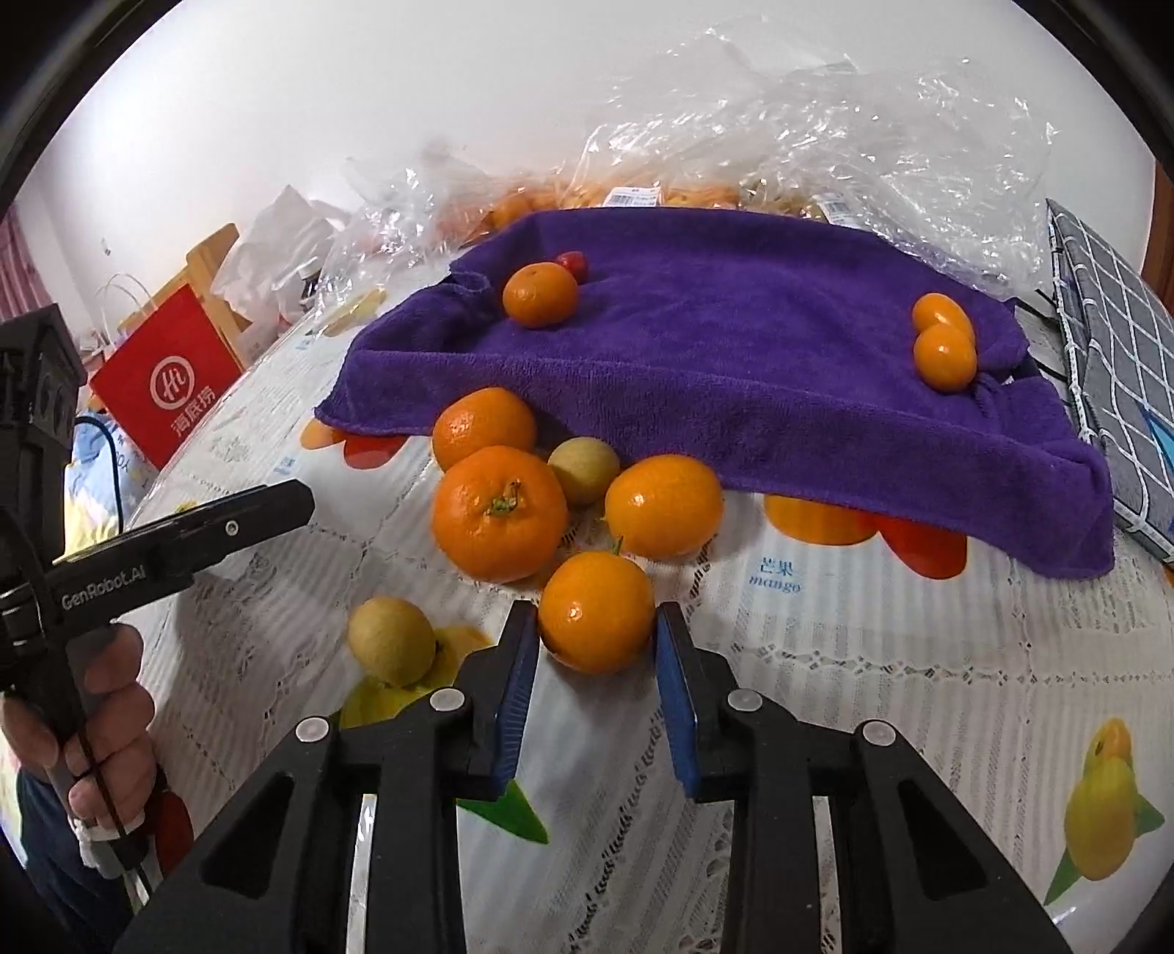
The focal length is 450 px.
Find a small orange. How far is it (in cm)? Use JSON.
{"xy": [499, 508], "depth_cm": 12.4}
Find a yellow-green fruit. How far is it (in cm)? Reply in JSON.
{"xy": [389, 634], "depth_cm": 11.9}
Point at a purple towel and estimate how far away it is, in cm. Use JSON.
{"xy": [748, 343], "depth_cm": 20.5}
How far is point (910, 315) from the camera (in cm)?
20.7
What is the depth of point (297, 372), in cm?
28.6
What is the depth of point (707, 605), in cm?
13.3
